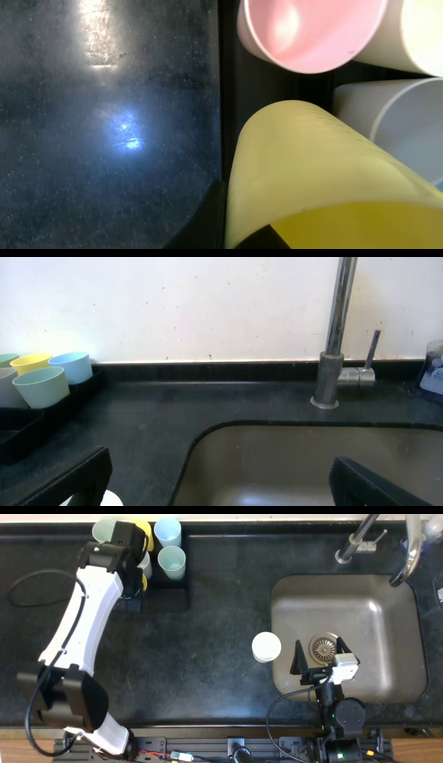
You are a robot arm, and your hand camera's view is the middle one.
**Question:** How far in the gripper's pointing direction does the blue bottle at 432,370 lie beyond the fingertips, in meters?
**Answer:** 0.274 m more.

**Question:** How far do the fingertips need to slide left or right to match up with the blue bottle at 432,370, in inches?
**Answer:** About 13.0 in right, I think.

